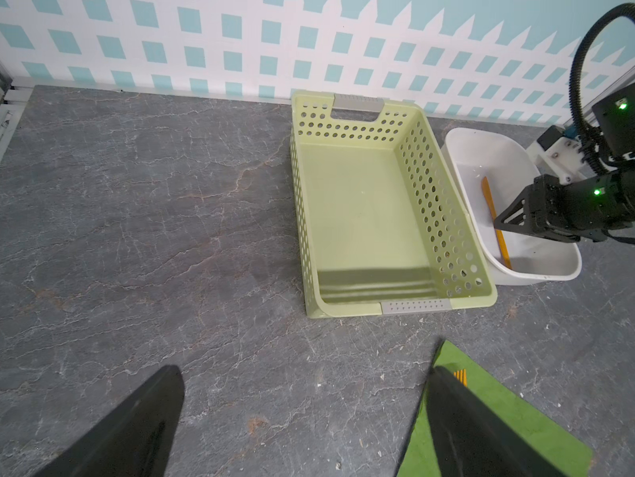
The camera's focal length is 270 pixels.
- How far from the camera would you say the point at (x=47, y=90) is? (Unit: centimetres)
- About 36.6 cm.
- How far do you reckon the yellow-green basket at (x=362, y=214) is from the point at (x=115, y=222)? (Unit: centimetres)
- About 33.2 cm.
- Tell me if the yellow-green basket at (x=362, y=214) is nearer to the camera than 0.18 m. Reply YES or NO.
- NO.
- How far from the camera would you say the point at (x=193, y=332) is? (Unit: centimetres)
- About 29.0 cm.
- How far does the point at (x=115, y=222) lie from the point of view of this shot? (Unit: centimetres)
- About 31.6 cm.
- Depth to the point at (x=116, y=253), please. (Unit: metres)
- About 0.302 m.
